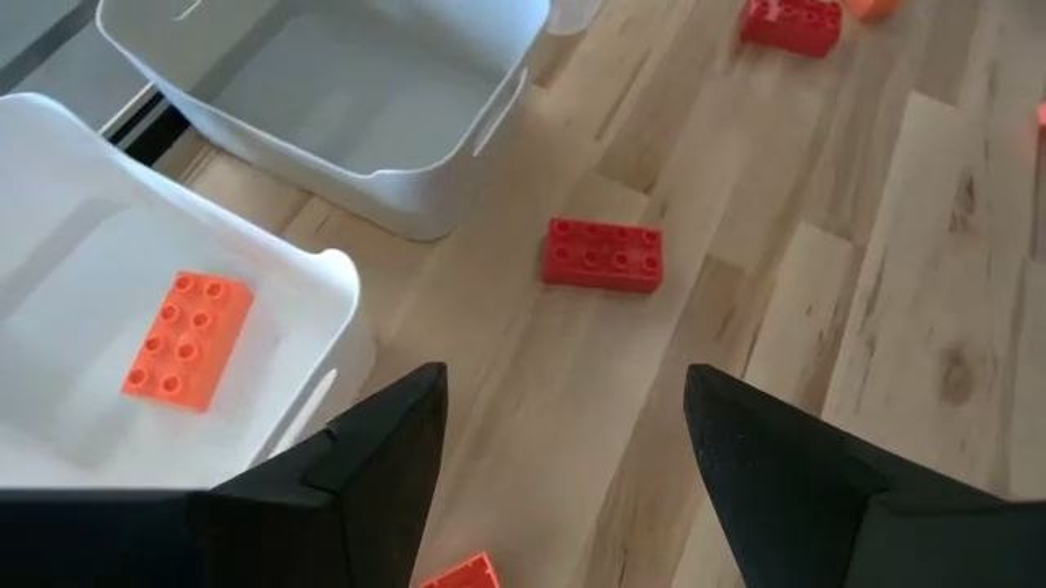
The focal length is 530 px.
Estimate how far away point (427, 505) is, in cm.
9.2
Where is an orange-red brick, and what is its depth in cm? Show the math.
Location: (187, 340)
Opposite edges: (163, 402), (215, 276)
Span in pixels = √((215 − 163)² + (402 − 276)²) = 136 px
Physical span ≈ 6.2 cm
Distance from the camera = focal length × physical span / span in pixels = 530 × 6.2 / 136 = 24.2 cm
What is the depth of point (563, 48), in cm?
35.9
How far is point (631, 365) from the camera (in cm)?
28.2
